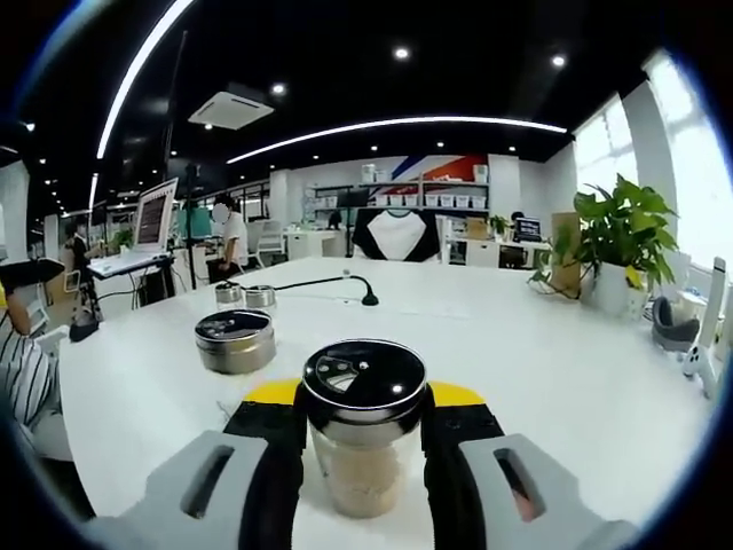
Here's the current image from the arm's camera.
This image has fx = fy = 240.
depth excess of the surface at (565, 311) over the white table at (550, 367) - 18.6 centimetres
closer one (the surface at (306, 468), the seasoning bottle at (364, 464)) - the seasoning bottle at (364, 464)
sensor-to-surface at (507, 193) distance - 410.4 centimetres
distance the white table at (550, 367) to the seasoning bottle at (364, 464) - 30.5 centimetres
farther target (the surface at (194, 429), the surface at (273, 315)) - the surface at (273, 315)
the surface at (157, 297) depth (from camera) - 163.8 centimetres
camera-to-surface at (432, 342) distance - 35.6 centimetres
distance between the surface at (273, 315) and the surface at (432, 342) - 24.5 centimetres
